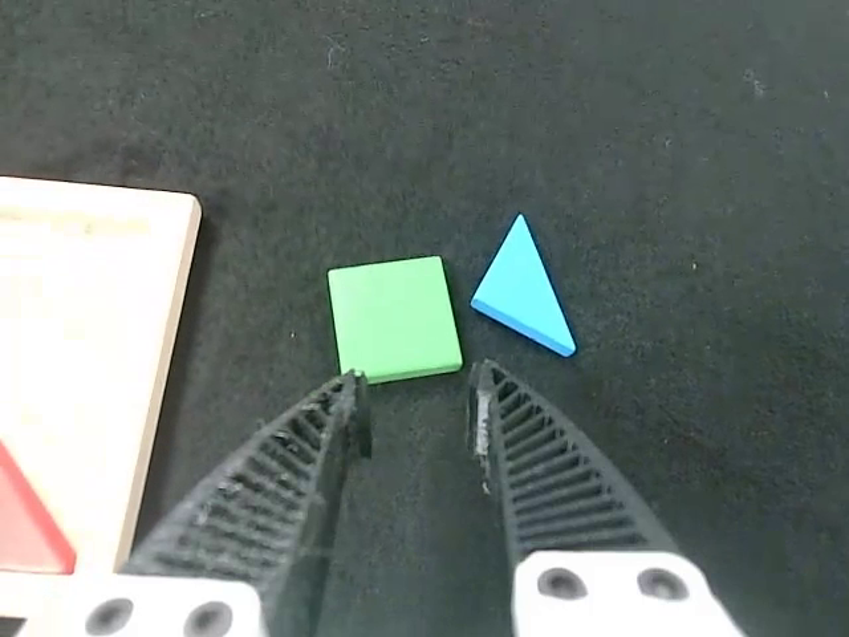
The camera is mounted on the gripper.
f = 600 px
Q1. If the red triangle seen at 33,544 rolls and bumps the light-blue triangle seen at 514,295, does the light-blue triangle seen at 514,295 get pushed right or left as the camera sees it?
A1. right

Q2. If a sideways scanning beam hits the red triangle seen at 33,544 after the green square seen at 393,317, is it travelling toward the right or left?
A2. left

